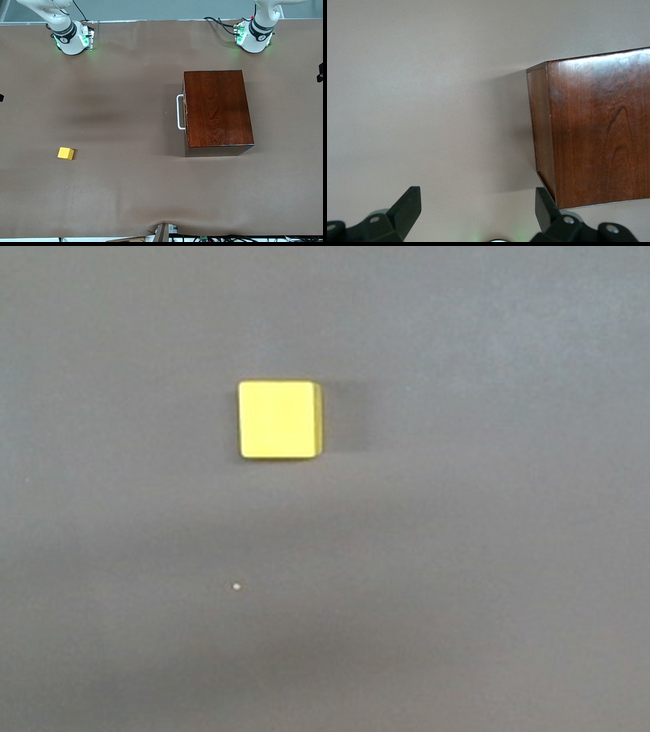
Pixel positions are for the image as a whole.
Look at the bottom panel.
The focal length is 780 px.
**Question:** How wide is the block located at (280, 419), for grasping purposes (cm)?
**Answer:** Approx. 5.5 cm.

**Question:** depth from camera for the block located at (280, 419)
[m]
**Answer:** Approx. 0.509 m.

